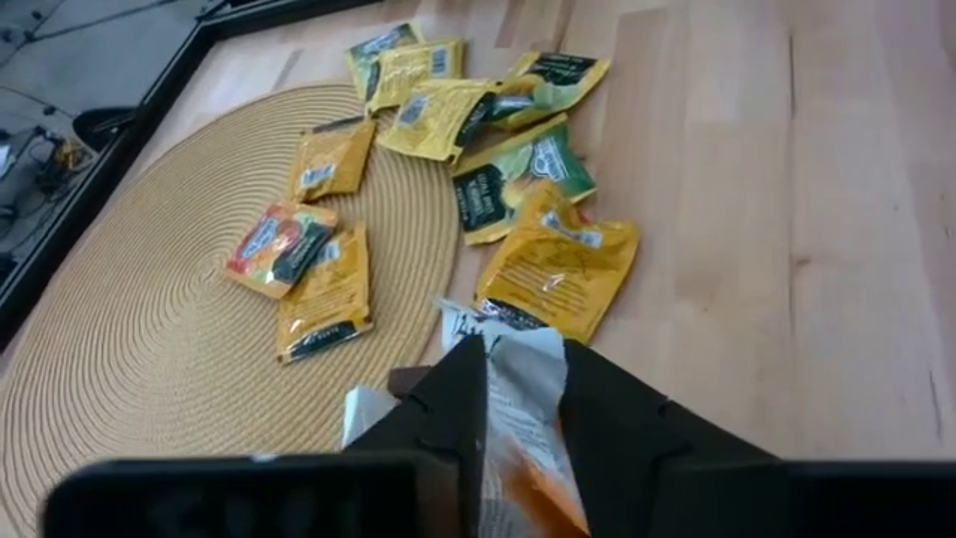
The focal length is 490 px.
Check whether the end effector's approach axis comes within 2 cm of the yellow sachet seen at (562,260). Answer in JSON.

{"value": false}

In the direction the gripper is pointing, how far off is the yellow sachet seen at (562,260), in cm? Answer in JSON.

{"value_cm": 12.3}

